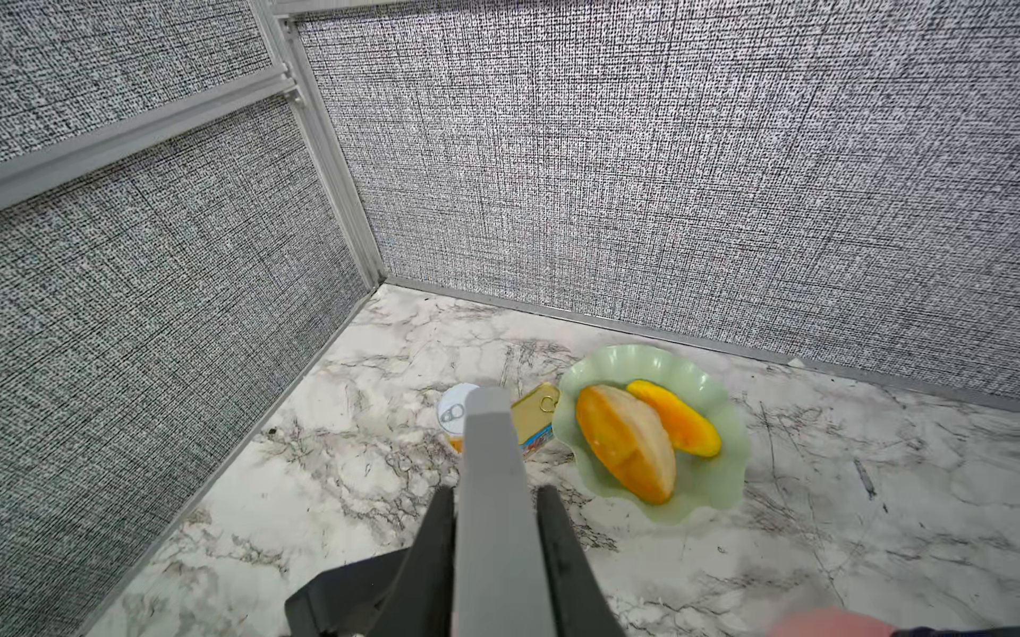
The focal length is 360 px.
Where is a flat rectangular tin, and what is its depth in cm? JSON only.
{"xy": [532, 413], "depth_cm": 48.1}
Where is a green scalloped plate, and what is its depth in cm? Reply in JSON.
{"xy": [719, 468], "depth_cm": 42.4}
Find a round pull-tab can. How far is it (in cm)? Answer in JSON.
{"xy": [454, 411], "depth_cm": 48.1}
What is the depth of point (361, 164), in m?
0.655
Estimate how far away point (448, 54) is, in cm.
48.5
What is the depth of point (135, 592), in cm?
42.9
